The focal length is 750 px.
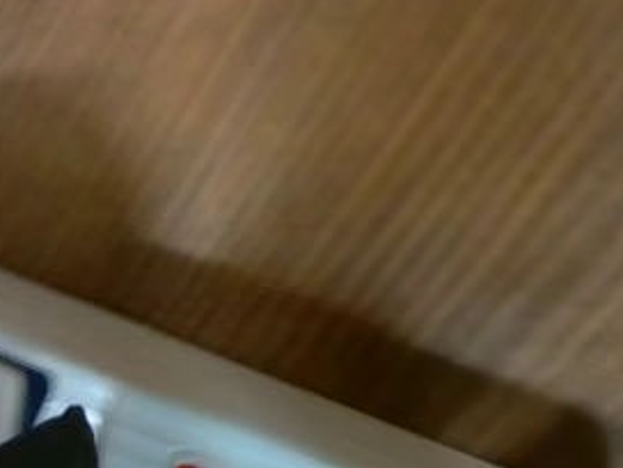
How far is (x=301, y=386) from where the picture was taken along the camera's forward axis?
12.3 cm

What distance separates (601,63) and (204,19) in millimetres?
58

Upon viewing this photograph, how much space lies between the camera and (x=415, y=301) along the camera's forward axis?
115 millimetres

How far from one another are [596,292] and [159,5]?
3.07 inches

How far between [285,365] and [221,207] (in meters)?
0.027

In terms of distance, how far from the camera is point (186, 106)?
11.6cm

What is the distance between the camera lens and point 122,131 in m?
0.120

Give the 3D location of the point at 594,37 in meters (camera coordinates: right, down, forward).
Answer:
(0.040, -0.028, 0.099)

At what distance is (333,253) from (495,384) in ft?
0.107

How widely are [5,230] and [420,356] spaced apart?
6.9 centimetres

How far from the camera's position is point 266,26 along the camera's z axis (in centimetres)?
11.0

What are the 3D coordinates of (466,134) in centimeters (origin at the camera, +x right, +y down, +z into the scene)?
(2.3, -1.5, 10.7)

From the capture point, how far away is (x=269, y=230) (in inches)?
4.63

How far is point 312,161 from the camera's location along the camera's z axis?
0.372 feet

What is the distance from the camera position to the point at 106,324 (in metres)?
0.123

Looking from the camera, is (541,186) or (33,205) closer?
(541,186)

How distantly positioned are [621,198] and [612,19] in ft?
0.085

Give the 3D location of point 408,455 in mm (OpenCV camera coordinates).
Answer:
(15, 33, 114)

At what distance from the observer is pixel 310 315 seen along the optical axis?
0.119 m
